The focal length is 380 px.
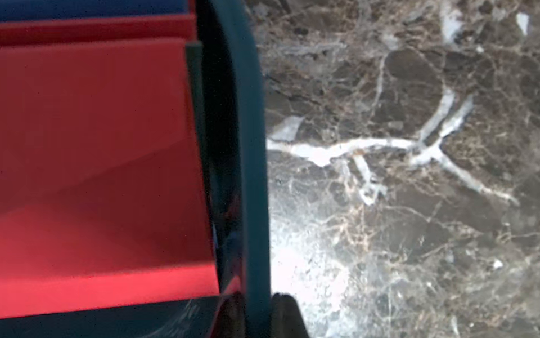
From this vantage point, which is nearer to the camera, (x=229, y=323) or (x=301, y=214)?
(x=229, y=323)

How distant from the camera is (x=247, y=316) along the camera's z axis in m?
0.083

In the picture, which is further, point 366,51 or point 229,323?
point 366,51

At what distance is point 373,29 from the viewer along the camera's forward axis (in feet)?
0.469

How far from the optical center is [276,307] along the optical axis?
91 millimetres

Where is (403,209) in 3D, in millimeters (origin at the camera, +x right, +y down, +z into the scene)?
(55, 14, 166)

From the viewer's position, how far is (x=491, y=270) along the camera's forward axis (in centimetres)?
18.1

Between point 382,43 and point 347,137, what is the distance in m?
0.037

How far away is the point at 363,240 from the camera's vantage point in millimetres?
168

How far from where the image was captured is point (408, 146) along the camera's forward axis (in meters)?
0.159

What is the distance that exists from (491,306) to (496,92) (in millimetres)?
90

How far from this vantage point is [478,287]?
0.599ft

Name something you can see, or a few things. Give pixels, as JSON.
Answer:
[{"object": "teal storage box", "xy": [244, 98]}]

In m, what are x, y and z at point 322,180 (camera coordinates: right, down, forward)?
(0.021, 0.003, 0.158)

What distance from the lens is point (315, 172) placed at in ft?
0.513

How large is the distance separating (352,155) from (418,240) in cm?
4.7

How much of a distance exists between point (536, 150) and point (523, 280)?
5.5 cm
